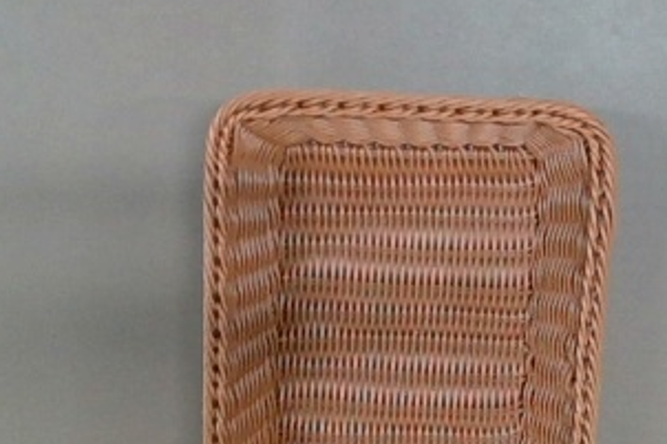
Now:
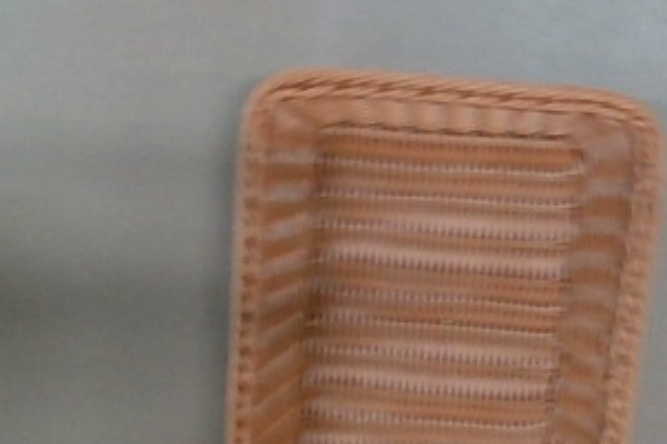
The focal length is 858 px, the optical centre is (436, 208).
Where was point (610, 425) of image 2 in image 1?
[579, 428]
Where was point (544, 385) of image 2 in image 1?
[514, 391]
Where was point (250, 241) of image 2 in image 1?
[219, 259]
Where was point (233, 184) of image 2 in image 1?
[201, 205]
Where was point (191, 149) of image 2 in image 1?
[160, 172]
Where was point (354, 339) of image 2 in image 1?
[326, 353]
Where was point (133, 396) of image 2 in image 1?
[113, 417]
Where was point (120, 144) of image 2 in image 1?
[91, 171]
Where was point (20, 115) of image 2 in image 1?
out of view
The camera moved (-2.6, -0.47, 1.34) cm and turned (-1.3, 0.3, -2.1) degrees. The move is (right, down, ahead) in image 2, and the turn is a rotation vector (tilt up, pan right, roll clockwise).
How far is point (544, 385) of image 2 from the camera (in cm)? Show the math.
Match in image 1: (514, 391)
Lens distortion: small
Corrected for the turn = (514, 391) rotated by (1.3, -0.3, 2.1) degrees = (503, 373)
Shift in x = 503 - 544 = -41 px
Pixels from centre = 503 - 436 = 67 px
Depth = (focal length × move right - pixels from centre × move ahead) / shift = (858 × (-2.6) - 67 × 1.34) / (-41) = (-2230.8 - 89.78) / (-41) = -2320.58 / (-41) = 56.6 cm
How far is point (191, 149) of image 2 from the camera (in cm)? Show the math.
Match in image 1: (160, 172)
Lens distortion: small
Corrected for the turn = (160, 172) rotated by (1.3, -0.3, 2.1) degrees = (157, 142)
Shift in x = 157 - 191 = -34 px
Pixels from centre = 157 - 436 = -279 px
Depth = (focal length × move right - pixels from centre × move ahead) / shift = (858 × (-2.6) - (-279) × 1.34) / (-34) = (-2230.8 - (-373.86)) / (-34) = -1856.94 / (-34) = 54.6 cm
